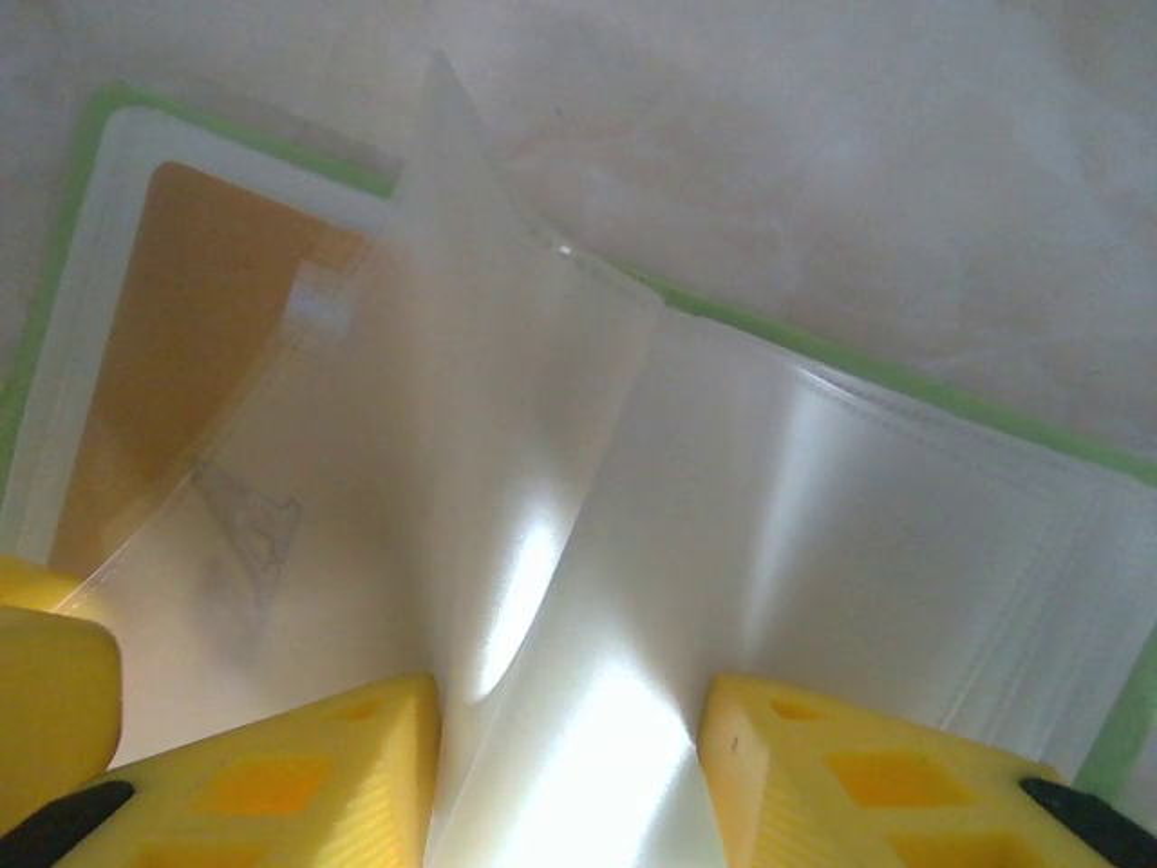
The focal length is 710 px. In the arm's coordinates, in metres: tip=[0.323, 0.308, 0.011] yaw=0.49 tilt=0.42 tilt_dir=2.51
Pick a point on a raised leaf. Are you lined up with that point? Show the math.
Raised leaf: pixel (525, 416)
Going straight down, the gripper lands at: (583, 710)
Offset right in the image ≈ -0.007 m
Offset up in the image ≈ 0.039 m
Image right, in the arm's axes = (cos(yaw), sin(yaw)) = (cos(0.49), sin(0.49)) = (0.882, 0.471)
Image up, in the arm's axes = (-sin(yaw), cos(yaw)) = (-0.471, 0.882)
Move = offset right × image right + offset up × image up = -0.007 × (0.882, 0.471) + 0.039 × (-0.471, 0.882) = (-0.025, 0.031) m
Goal = tip + move = (0.323, 0.308) + (-0.025, 0.031) = (0.298, 0.339) m
Distance to move = √((-0.025)² + 0.031²) = 0.040 m
Lined up (within 0.02 m)? 0.040 ≥ 0.02, so no
